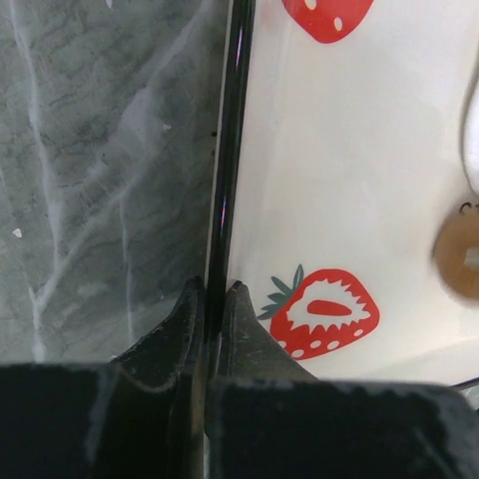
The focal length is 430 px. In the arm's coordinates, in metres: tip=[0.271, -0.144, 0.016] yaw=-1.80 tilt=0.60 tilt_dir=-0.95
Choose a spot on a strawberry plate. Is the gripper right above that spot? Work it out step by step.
Strawberry plate: at (353, 187)
Where the gripper would land: (214, 282)
Offset right in the image ≈ 0.055 m
Offset up in the image ≈ 0.029 m
Image right, in the arm's axes = (cos(yaw), sin(yaw)) = (cos(-1.80), sin(-1.80)) = (-0.227, -0.974)
Image up, in the arm's axes = (-sin(yaw), cos(yaw)) = (0.974, -0.227)
Move = offset right × image right + offset up × image up = 0.055 × (-0.227, -0.974) + 0.029 × (0.974, -0.227) = (0.016, -0.060) m
Goal = tip + move = (0.271, -0.144) + (0.016, -0.060) = (0.287, -0.204) m
Distance to move = √(0.016² + (-0.060)²) = 0.062 m
Lined up (within 0.02 m)? 0.062 ≥ 0.02, so no
